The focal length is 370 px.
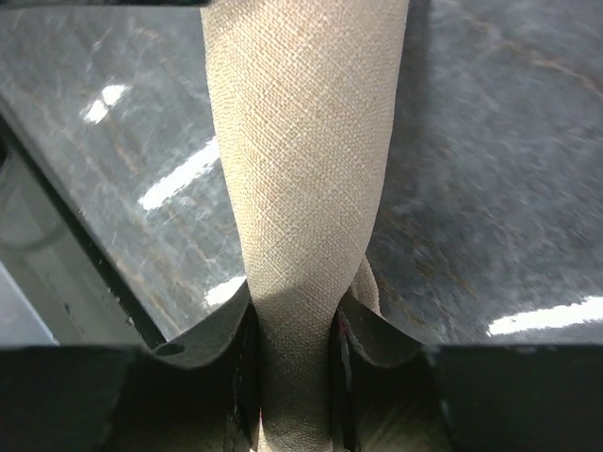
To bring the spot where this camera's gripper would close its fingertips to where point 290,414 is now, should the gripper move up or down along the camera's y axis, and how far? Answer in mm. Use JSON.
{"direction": "down", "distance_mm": 36}

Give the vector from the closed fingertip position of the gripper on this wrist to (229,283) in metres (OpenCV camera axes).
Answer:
(-0.033, 0.008, 0.034)

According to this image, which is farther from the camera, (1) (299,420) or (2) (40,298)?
(2) (40,298)

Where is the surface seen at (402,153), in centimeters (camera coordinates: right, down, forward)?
(3.3, -2.4, 11.8)

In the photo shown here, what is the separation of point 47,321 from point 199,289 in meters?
0.192

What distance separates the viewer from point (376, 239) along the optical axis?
13.5 centimetres

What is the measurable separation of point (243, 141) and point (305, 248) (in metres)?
0.032

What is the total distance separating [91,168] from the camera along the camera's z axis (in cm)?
19.9

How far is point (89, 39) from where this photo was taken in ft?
0.533

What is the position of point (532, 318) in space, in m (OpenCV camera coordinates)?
(0.076, 0.030, 0.120)

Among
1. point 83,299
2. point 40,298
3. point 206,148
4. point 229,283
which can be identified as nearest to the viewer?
point 206,148

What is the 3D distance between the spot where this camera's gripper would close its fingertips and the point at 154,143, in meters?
0.090

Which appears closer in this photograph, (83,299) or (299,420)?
(299,420)

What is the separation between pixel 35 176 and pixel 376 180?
0.745 feet

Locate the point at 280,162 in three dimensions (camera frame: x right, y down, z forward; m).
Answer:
(-0.005, -0.016, 0.092)

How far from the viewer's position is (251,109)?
0.091 metres

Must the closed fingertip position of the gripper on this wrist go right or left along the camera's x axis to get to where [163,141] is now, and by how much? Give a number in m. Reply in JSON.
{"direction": "left", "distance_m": 0.060}

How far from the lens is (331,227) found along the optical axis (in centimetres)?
9.7

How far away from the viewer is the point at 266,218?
98mm

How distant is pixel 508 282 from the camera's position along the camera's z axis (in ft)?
0.390

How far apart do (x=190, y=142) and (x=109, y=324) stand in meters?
0.167

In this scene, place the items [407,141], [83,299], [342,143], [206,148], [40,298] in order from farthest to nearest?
[40,298], [83,299], [206,148], [407,141], [342,143]

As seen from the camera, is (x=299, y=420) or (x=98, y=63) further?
(x=98, y=63)

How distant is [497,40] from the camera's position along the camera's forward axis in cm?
9.6

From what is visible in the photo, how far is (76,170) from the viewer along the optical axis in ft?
0.677

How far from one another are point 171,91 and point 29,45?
0.094 metres
